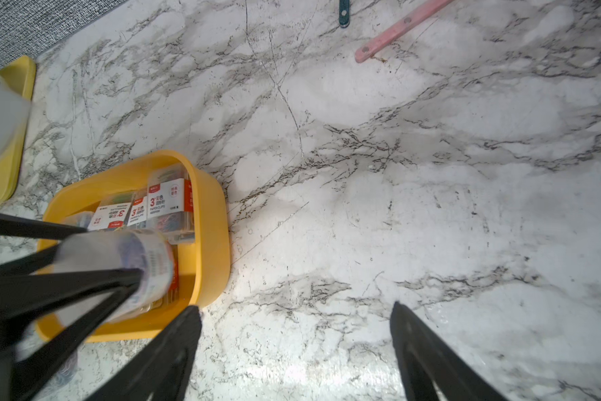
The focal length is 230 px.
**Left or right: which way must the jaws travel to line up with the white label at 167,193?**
left

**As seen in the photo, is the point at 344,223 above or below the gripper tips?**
above

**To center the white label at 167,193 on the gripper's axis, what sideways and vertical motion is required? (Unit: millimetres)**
left: 137 mm, down: 22 mm

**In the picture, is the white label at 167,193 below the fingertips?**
no

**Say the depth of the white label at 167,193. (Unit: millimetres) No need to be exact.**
241 mm

